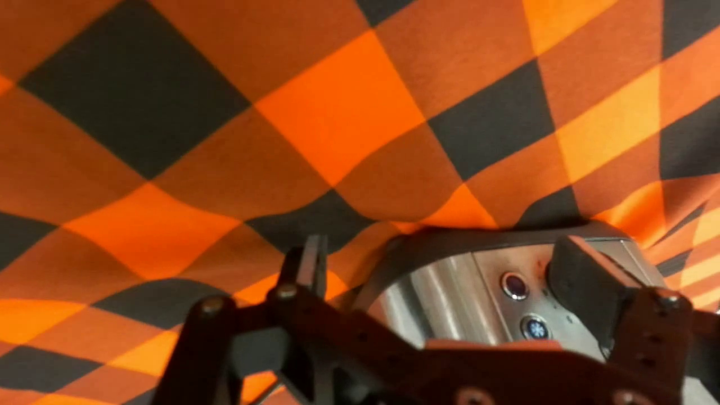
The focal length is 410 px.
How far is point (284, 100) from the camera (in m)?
0.116
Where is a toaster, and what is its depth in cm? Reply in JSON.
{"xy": [450, 301], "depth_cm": 14.9}
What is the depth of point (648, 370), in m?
0.082
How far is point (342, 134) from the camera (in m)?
0.129
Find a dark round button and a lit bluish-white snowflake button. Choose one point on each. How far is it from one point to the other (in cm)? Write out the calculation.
Dark round button: pixel (514, 286), depth ≈ 15.5 cm
Lit bluish-white snowflake button: pixel (535, 327), depth ≈ 14.8 cm
Gap across the image ≈ 1.4 cm
Depth gap = 15.5 − 14.8 = 0.7 cm
Distance = √(gap across the image² + depth gap²) = √(1.4² + 0.7²) = 1.6 cm
